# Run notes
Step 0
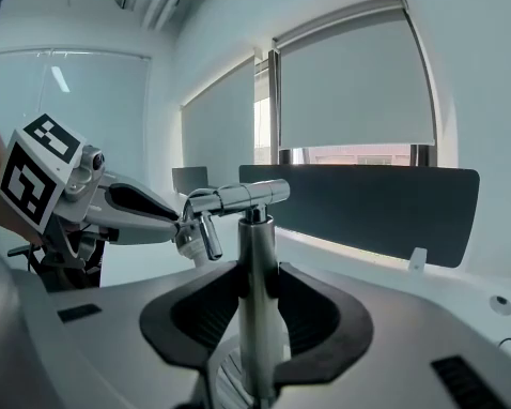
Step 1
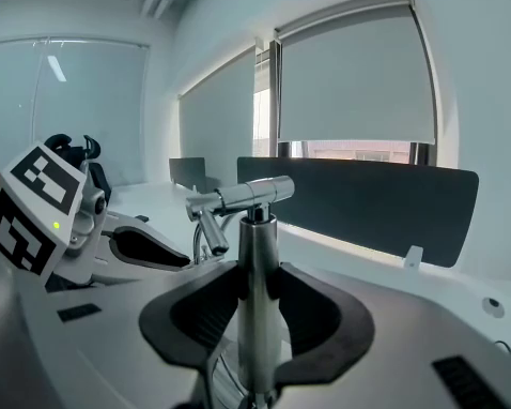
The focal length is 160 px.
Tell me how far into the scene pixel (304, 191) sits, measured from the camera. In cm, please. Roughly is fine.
Maybe 51 centimetres.
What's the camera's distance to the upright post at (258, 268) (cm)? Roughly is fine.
I'd say 10 centimetres.
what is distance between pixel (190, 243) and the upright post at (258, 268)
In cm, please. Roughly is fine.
Best guess: 45 centimetres.
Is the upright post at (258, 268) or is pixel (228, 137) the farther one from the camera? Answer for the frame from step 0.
Pixel (228, 137) is more distant.
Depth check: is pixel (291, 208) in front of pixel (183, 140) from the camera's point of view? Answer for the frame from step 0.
Yes.
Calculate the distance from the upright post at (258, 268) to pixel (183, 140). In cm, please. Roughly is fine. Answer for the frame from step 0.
It's about 196 centimetres.
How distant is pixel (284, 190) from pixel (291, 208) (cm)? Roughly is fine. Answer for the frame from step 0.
Looks like 48 centimetres.
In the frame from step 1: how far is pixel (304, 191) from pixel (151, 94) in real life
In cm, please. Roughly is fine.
About 199 centimetres.
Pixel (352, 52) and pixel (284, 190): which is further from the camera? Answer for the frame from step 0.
Pixel (352, 52), by depth.
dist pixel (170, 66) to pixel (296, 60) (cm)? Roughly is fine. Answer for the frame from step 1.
They're about 163 centimetres apart.
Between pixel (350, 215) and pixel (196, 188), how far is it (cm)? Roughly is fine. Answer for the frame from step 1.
It's about 102 centimetres.
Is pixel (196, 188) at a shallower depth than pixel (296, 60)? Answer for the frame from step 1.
No.
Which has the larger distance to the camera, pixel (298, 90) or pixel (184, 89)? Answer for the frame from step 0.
Pixel (184, 89) is further away.
